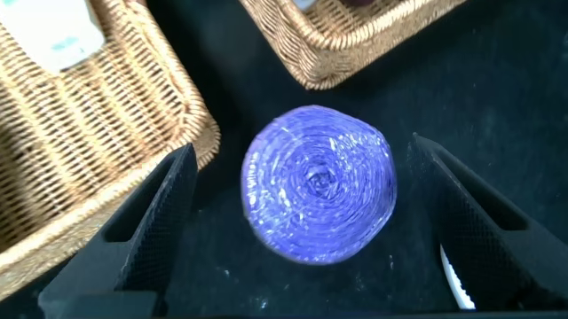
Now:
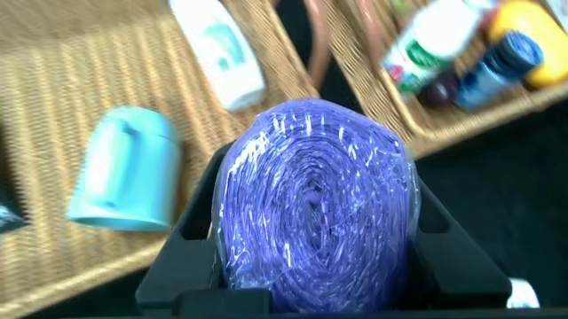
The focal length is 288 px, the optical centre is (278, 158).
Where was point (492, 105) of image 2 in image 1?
out of view
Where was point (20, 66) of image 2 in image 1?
out of view
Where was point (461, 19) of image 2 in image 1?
out of view
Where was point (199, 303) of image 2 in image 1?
on the gripper
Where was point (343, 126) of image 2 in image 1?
moved
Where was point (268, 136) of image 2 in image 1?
moved
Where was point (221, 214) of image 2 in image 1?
moved
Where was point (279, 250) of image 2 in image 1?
moved
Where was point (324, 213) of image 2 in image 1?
moved
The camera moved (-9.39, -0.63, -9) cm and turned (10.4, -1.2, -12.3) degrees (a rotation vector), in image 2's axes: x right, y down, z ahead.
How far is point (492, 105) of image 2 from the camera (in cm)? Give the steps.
In image 1: out of view, so can't triangulate
Estimated depth ≈ 33.1 cm
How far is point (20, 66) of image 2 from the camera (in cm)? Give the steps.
In image 1: out of view, so can't triangulate
Estimated depth ≈ 32.5 cm
